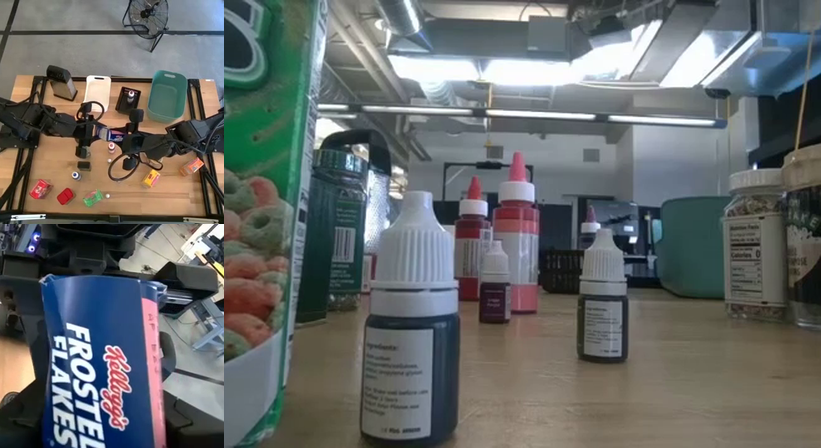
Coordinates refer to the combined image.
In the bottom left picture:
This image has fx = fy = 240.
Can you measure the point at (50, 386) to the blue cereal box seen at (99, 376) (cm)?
I'd say 1.4 cm.
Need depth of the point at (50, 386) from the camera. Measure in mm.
Somewhere near 66 mm.
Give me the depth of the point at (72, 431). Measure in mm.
The camera is 62 mm from the point at (72, 431).
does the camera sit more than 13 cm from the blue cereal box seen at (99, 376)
No
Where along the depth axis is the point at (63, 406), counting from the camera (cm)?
6.3 cm or so.
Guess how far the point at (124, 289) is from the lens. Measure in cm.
6.8 cm from the camera.
